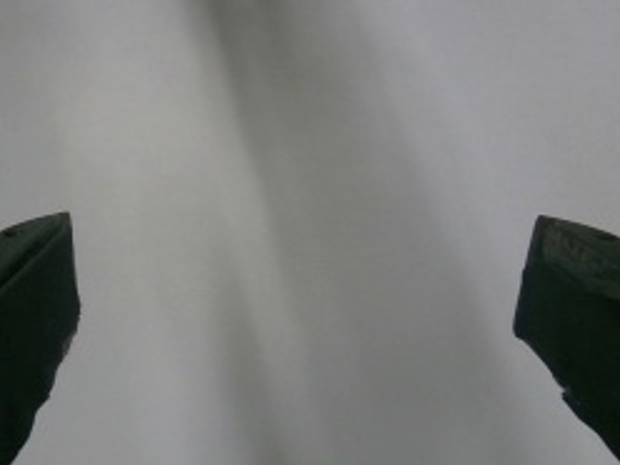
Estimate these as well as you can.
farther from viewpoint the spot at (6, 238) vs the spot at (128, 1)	The spot at (128, 1)
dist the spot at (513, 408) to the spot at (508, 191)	100 mm
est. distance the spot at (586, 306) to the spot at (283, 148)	188 mm
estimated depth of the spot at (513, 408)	233 mm
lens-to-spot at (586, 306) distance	84 mm
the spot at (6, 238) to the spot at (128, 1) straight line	234 mm
